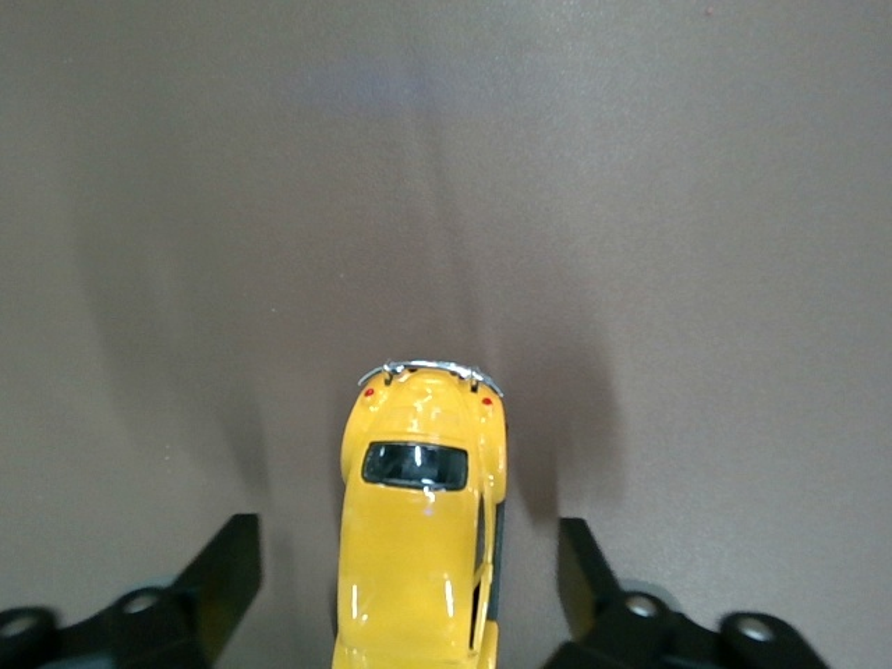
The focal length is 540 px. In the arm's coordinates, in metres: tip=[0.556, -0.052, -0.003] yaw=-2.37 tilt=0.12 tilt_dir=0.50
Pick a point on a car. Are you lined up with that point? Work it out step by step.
Car: at (418, 544)
Spot straight below the gripper: (413, 533)
Offset right in the picture ≈ 0.008 m
Offset up in the picture ≈ 0.016 m, ignoring height (the point only appears below the landing spot because of the viewpoint)
Picture right, in the arm's axes = (cos(yaw), sin(yaw)) = (cos(-2.37), sin(-2.37)) = (-0.717, -0.697)
Picture up, in the arm's axes = (-sin(yaw), cos(yaw)) = (0.697, -0.717)
Move = offset right × picture right + offset up × picture up = 0.008 × (-0.717, -0.697) + 0.016 × (0.697, -0.717) = (0.005, -0.017) m
Goal = tip + move = (0.556, -0.052) + (0.005, -0.017) = (0.561, -0.069) m
Length of the move = √(0.005² + (-0.017)²) = 0.018 m
Lined up (within 0.02 m)? 0.018 < 0.02, so yes
